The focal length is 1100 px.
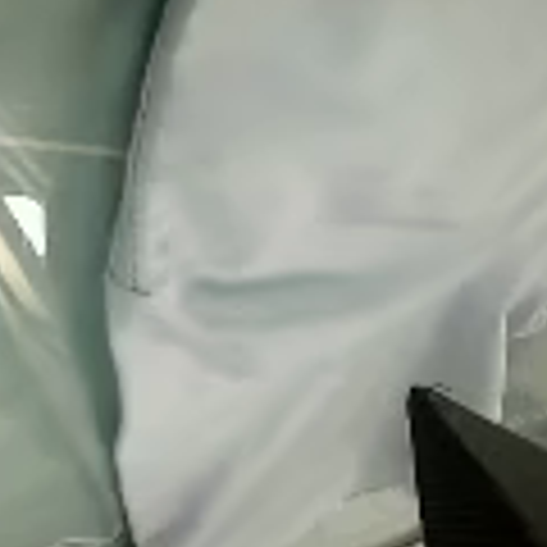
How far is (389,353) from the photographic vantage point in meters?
0.347

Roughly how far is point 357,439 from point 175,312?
14.7 cm

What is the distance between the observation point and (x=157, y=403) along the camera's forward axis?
0.868ft

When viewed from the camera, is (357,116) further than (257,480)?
No

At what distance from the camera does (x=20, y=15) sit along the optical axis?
6.41 inches

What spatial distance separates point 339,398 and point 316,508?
64 mm

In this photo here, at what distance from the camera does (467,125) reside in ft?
0.937

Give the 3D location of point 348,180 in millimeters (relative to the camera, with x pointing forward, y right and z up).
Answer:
(262, 18, 22)

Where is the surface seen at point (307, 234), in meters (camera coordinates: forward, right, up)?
(0.264, 0.008, 0.009)

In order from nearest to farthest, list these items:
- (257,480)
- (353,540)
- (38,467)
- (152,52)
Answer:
1. (152,52)
2. (38,467)
3. (257,480)
4. (353,540)

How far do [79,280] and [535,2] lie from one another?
135 millimetres

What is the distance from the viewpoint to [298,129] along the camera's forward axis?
0.234 meters

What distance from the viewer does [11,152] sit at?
0.179 meters

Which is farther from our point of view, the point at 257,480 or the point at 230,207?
the point at 257,480

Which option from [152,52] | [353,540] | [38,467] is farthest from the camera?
[353,540]

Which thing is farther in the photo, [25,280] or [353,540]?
[353,540]

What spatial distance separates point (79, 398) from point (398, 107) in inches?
3.90

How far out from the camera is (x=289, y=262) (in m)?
0.267

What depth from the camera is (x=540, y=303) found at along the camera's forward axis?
1.355 ft

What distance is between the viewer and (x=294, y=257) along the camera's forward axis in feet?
0.875

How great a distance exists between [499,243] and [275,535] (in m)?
0.125

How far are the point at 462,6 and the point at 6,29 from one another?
0.121m

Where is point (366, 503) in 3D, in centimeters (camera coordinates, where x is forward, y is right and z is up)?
(42.2, 3.5, -8.8)
